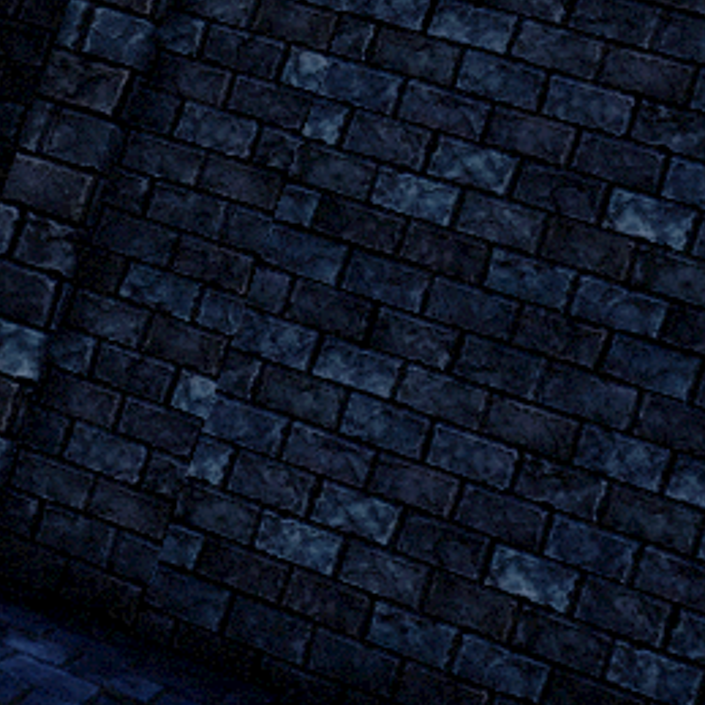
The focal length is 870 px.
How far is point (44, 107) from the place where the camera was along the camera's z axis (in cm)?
389

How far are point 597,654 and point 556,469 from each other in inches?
29.6

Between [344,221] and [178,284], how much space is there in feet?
2.57

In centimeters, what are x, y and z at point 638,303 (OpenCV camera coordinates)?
(118, -21, 355)

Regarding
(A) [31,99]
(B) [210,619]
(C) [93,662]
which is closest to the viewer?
(C) [93,662]

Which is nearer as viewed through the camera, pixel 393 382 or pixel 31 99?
pixel 393 382

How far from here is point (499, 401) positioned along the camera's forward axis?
3621 millimetres

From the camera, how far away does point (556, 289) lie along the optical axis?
142 inches

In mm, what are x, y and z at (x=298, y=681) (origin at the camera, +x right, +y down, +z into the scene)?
(-220, 1368, 3716)

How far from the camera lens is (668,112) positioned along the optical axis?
140 inches

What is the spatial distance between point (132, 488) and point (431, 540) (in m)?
1.32

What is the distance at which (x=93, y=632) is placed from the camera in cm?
375

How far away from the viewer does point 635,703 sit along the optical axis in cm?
351

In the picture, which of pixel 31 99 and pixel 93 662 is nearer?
pixel 93 662

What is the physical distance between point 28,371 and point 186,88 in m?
1.43

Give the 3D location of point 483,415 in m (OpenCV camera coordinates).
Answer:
(0.55, 0.25, 3.63)

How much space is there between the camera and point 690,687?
3478mm

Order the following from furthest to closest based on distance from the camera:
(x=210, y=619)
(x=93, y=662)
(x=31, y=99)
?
1. (x=31, y=99)
2. (x=210, y=619)
3. (x=93, y=662)

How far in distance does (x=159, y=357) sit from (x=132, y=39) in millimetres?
1419

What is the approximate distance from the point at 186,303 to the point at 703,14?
2.52 meters

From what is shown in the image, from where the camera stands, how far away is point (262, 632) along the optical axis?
12.3 ft

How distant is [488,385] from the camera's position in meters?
3.63

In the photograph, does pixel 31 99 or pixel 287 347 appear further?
pixel 31 99
